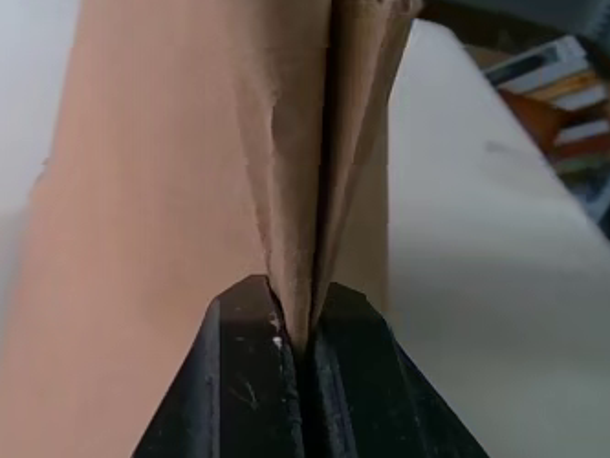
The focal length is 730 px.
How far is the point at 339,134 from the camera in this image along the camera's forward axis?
0.074 metres

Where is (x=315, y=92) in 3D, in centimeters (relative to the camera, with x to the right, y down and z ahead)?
(0.1, -1.4, 7.3)

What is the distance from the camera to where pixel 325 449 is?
0.215ft

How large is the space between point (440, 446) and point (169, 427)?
2.5cm

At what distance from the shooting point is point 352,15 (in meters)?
0.072

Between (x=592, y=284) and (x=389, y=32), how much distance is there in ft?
1.045

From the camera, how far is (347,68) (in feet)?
0.239

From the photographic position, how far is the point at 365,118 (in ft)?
0.236

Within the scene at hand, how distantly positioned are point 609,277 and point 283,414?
338 mm

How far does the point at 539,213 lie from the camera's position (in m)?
0.406

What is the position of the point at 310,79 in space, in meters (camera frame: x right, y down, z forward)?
(0.000, -0.015, 0.073)

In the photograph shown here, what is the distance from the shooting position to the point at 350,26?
7.2cm

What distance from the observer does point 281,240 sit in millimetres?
74

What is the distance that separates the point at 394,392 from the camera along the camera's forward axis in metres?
0.069

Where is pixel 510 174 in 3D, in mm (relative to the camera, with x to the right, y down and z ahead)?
(116, -31, 437)
